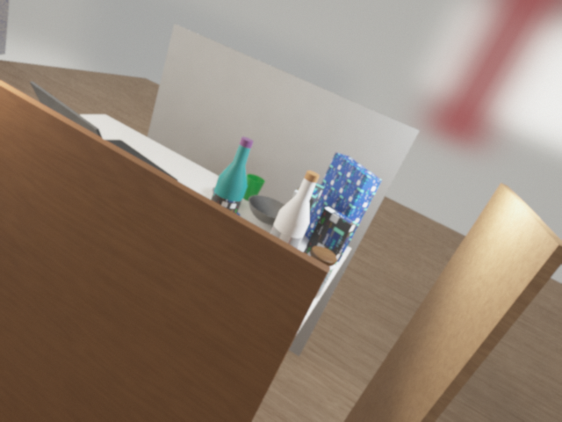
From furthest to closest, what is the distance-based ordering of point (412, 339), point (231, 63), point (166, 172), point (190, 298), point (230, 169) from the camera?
point (231, 63)
point (166, 172)
point (412, 339)
point (230, 169)
point (190, 298)

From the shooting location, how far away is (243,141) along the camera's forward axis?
876 mm

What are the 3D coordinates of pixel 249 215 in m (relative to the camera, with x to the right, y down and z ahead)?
(-0.105, 0.016, 1.236)

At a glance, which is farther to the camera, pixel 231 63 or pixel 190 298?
pixel 231 63

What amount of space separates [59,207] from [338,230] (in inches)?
26.37

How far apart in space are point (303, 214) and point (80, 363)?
62.4cm

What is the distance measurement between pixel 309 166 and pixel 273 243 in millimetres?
1077

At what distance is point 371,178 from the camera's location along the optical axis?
1.045 m

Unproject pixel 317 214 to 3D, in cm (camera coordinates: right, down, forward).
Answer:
(12.0, 1.0, 121.6)

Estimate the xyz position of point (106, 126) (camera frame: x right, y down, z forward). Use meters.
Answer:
(-0.700, -0.340, 1.480)

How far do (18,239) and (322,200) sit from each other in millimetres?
823

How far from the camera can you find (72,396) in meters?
0.902

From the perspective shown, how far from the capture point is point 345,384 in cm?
183.2

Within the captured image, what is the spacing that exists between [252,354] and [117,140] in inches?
40.65

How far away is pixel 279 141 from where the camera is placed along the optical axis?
1.650 metres

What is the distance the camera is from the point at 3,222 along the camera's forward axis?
2.773ft

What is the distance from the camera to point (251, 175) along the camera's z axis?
1.353 m

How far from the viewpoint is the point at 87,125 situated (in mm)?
933

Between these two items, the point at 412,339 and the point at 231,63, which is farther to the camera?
the point at 231,63

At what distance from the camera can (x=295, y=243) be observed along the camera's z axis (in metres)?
0.873

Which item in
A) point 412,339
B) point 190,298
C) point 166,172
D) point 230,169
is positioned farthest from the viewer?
point 166,172

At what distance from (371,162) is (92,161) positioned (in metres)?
1.104
